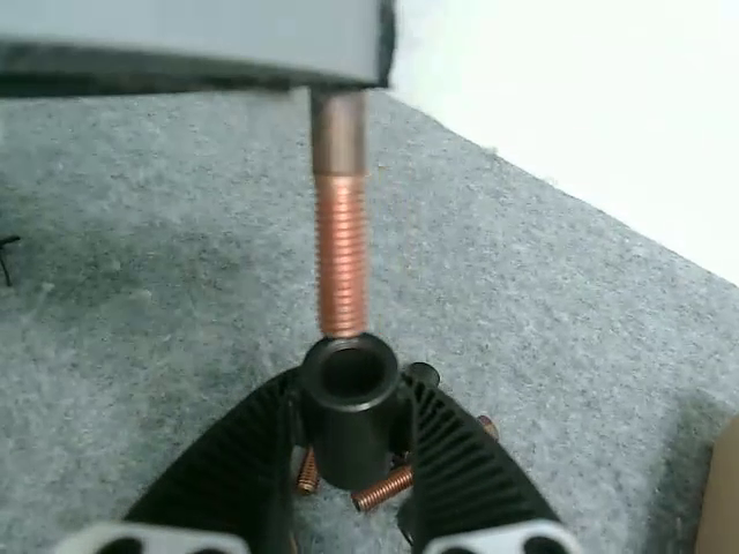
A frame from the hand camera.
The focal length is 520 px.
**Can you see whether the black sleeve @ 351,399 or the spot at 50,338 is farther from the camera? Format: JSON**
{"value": "spot at 50,338"}

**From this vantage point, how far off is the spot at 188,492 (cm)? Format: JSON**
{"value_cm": 8.2}

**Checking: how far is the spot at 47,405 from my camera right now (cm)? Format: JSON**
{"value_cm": 22.5}

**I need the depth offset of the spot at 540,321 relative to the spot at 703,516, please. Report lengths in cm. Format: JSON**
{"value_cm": 9.5}

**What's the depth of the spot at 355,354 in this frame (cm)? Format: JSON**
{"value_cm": 10.9}

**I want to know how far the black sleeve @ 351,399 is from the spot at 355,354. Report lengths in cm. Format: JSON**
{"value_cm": 1.0}

